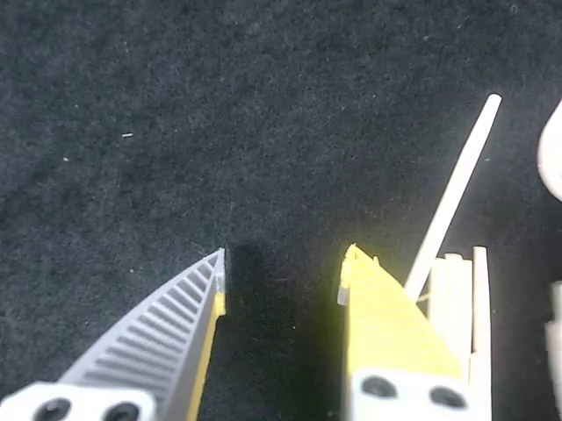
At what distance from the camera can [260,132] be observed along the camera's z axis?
13.2cm

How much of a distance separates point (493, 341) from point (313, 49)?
0.397 ft

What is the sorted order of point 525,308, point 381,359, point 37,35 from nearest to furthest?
point 381,359
point 37,35
point 525,308

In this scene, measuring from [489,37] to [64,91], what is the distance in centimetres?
14.2

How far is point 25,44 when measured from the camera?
12.4 centimetres

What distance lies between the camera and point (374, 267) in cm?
11.6

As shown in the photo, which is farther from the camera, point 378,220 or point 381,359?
point 378,220

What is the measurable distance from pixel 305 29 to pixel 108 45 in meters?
0.06

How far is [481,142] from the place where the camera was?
0.14 meters

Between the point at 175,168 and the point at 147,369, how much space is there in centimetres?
7.0

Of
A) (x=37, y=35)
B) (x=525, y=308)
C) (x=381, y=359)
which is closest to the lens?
(x=381, y=359)

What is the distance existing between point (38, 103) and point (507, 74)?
0.512 ft

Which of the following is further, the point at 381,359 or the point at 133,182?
the point at 133,182

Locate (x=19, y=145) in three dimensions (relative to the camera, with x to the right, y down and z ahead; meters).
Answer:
(-0.078, -0.019, 0.125)

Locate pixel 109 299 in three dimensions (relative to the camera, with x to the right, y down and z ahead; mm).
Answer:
(-53, 31, 130)

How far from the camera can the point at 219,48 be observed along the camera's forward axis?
129 mm

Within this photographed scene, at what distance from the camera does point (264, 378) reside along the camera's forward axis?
137 mm

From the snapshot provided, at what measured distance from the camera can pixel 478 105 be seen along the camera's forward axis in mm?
139

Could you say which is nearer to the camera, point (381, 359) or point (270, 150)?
point (381, 359)

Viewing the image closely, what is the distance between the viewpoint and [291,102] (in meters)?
0.13

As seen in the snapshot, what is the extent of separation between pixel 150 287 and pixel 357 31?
109 mm

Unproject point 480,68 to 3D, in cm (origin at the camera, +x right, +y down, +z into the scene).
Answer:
(7.2, -4.7, 13.8)

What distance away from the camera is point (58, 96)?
125mm
